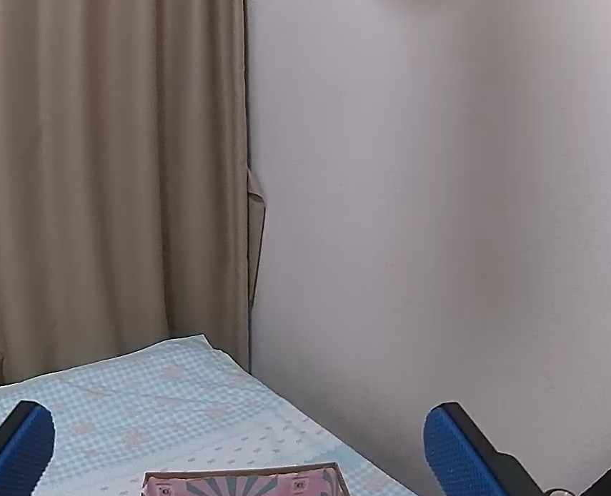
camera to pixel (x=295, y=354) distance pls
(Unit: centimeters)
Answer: 116.0cm
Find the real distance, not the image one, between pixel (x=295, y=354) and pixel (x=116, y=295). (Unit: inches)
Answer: 20.1in
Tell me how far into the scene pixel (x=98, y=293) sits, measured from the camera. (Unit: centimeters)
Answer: 104.3cm
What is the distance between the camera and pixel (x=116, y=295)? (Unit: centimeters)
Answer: 109.9cm
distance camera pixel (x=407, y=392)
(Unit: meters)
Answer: 0.869m
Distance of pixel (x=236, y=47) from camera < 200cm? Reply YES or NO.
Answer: YES
